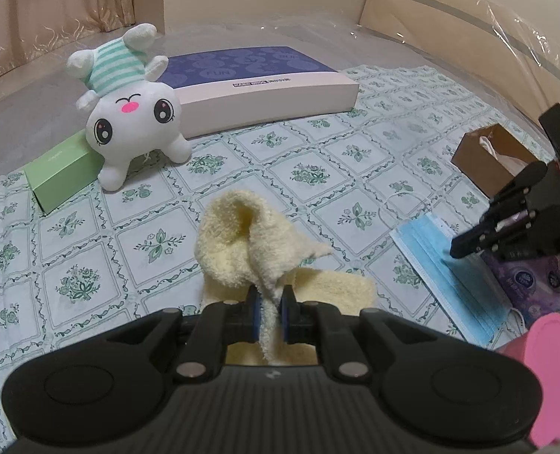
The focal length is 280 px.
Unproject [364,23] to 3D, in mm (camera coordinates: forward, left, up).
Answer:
(1372, -559, 1312)

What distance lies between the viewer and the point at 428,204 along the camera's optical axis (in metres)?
0.345

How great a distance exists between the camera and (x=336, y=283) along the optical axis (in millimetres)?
190

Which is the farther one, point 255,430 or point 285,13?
point 285,13

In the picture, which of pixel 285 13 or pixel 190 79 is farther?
pixel 285 13

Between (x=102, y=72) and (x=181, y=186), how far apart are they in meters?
0.175

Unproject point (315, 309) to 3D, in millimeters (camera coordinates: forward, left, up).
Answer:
(96, -13, -30)

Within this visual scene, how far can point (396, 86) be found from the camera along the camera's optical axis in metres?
0.619

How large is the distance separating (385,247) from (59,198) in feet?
1.322

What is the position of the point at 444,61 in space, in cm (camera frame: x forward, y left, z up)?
(111.4, -90.3, 89.8)

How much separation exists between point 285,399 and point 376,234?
0.277 metres

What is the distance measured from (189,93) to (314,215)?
0.253 meters

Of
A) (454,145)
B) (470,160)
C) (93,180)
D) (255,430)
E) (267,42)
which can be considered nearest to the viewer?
(255,430)

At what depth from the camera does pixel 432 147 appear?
0.446 m

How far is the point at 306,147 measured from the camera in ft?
1.288

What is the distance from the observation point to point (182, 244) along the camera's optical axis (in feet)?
0.882

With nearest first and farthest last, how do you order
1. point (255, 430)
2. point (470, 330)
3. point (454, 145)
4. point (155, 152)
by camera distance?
1. point (255, 430)
2. point (470, 330)
3. point (155, 152)
4. point (454, 145)

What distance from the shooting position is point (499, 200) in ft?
0.784

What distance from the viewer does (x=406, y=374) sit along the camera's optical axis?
5.3 cm

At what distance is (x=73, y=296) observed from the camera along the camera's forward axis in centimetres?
21.0

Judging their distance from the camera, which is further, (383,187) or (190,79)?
(190,79)

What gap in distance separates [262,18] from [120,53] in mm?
1153

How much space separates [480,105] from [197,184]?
1.004 meters
